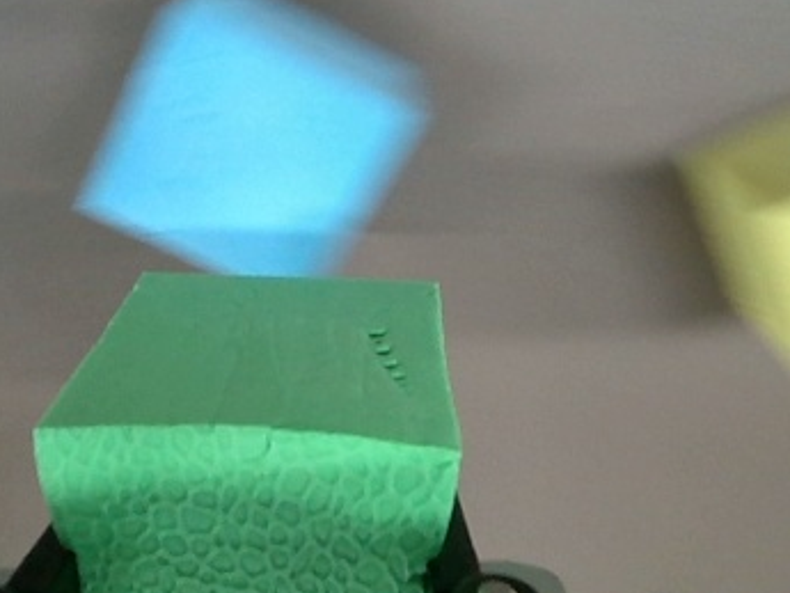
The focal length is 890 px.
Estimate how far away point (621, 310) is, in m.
0.285
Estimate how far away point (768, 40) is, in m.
0.256
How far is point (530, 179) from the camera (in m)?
0.273
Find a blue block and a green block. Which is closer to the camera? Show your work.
Blue block: at (262, 131), depth ≈ 21.7 cm
Green block: at (248, 452), depth ≈ 12.2 cm
Depths: 12.2 < 21.7
Closer to the camera: green block
